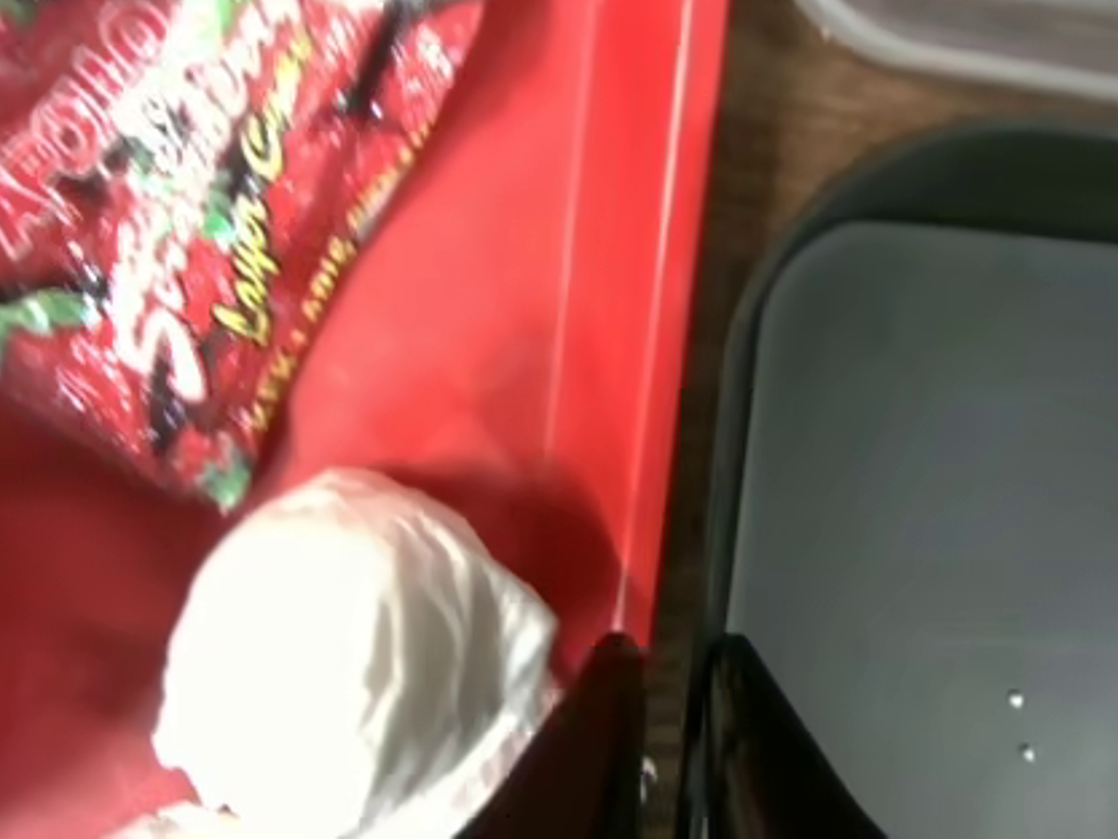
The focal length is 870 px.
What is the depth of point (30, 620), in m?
0.118
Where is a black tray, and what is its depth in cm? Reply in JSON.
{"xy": [1111, 489], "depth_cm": 12.7}
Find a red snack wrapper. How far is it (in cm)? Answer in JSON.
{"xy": [172, 197], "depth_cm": 10.4}
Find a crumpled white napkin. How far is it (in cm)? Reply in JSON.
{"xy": [347, 639], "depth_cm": 8.1}
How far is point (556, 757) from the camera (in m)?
0.065
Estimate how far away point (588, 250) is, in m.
0.114
